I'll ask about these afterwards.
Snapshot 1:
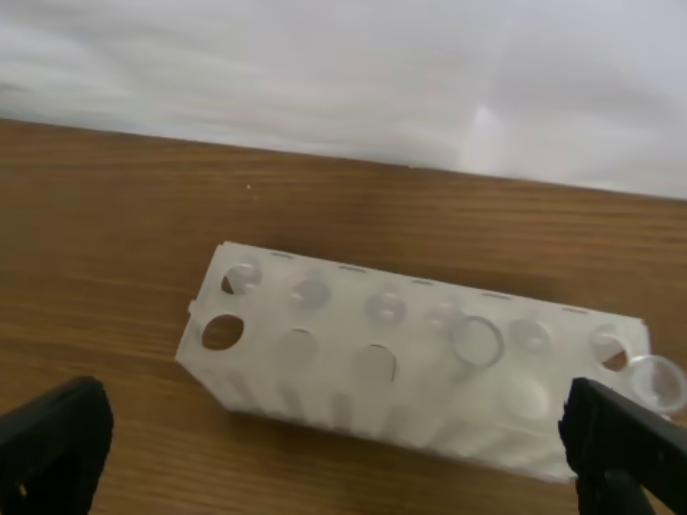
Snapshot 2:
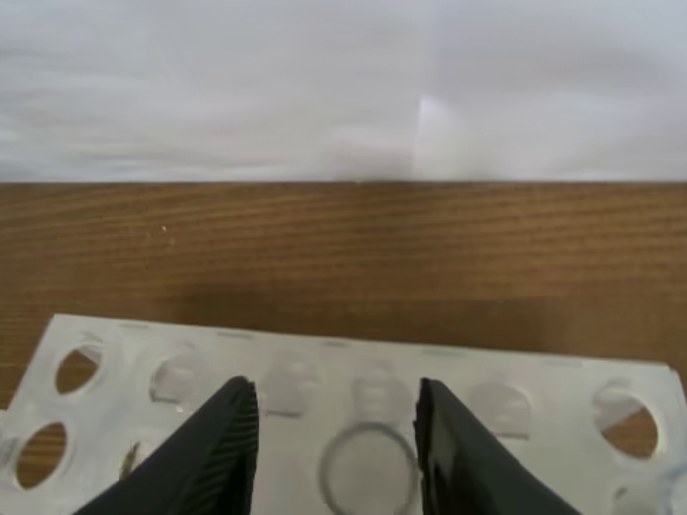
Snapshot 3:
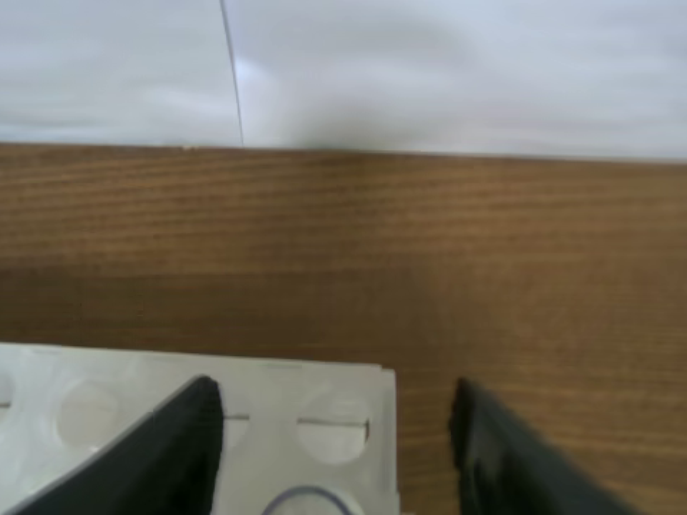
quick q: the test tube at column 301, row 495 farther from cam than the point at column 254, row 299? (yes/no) no
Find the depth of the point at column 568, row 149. About 27.7cm.
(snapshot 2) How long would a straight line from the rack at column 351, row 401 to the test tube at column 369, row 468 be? My estimate is 1.7cm.
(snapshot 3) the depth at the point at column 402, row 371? Its depth is about 21.6cm.
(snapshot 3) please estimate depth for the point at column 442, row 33 20.7cm.
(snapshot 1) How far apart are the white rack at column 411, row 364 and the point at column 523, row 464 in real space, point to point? Estimated: 10.6cm.
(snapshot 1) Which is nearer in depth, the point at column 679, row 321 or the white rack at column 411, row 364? Closer: the white rack at column 411, row 364
